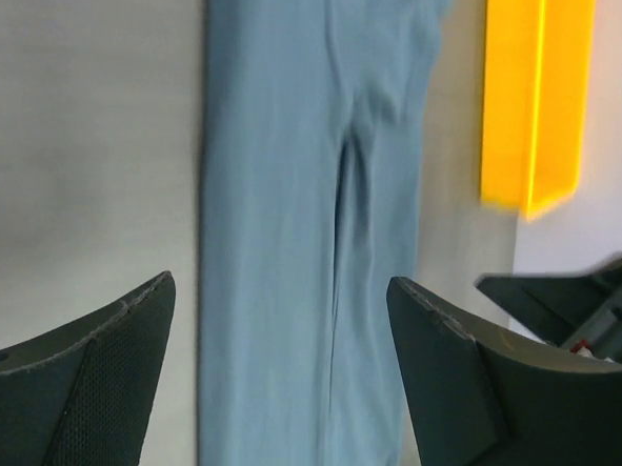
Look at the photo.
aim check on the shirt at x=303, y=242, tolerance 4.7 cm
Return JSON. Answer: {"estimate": false}
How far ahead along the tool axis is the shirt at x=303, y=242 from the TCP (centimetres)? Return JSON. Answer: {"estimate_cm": 10.4}
